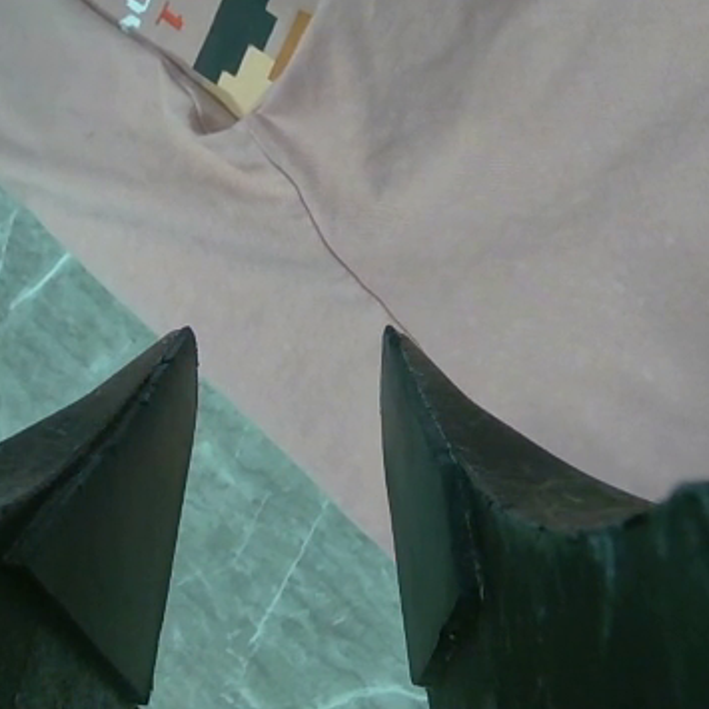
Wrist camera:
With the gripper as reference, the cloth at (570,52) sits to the right.
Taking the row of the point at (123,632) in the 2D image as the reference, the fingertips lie above it.
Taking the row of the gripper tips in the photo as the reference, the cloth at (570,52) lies above it.
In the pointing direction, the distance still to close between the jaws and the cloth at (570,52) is 107 millimetres.
